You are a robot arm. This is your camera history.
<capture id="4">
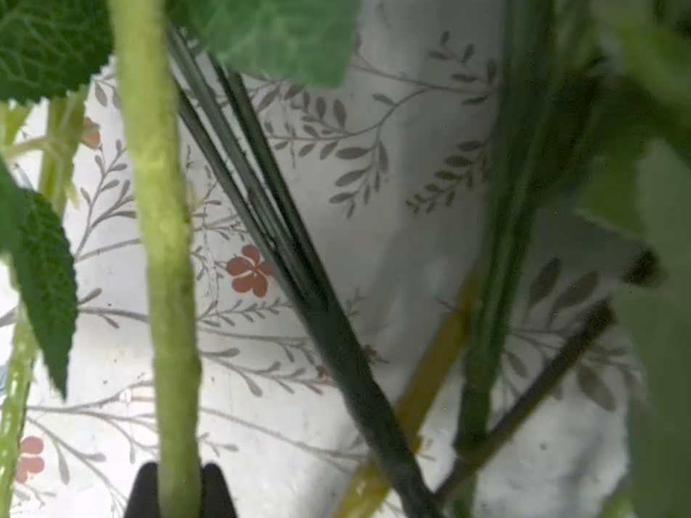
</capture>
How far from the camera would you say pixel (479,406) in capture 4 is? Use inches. About 5.2 inches
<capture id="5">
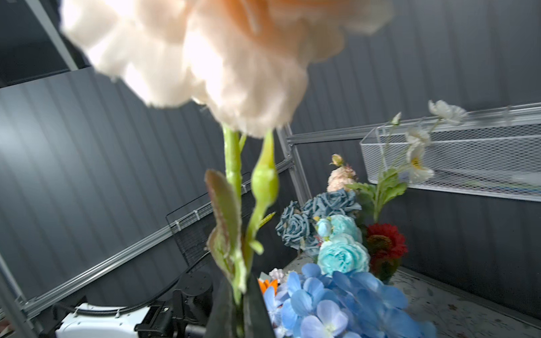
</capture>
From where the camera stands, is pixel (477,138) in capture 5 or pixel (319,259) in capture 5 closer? Pixel (319,259) in capture 5
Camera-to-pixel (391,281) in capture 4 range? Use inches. About 5.9 inches
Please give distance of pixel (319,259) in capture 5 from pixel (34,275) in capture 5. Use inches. About 30.7 inches
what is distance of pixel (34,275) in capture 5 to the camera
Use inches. About 22.4 inches
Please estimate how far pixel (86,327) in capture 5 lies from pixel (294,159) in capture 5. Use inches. About 33.7 inches
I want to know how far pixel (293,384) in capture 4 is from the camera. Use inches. About 5.8 inches
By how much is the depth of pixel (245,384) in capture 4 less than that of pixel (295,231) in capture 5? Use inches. 15.5 inches
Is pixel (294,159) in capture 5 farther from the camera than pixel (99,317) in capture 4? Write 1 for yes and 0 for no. 1
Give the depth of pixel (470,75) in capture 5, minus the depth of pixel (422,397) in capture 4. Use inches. 14.7 inches
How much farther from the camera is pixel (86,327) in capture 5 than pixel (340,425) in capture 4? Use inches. 10.4 inches
